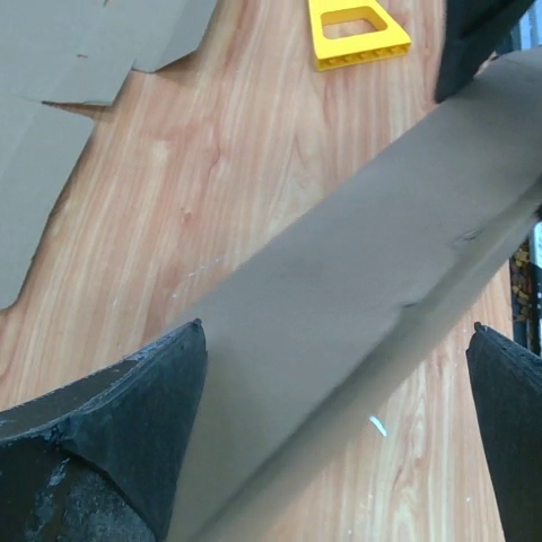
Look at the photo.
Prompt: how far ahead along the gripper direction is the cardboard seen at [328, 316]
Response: Close to 0.3 inches.

